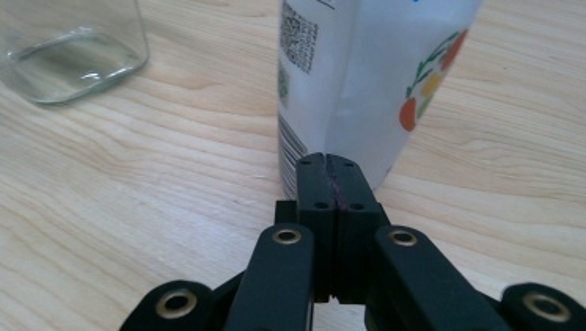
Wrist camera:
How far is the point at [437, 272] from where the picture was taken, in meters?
0.061 m

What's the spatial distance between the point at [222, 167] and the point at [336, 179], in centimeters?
8.3 cm

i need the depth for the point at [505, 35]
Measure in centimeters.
28.4 cm

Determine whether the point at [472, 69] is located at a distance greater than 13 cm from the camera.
yes

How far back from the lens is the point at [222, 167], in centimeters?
16.2 cm

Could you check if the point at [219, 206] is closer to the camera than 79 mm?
no

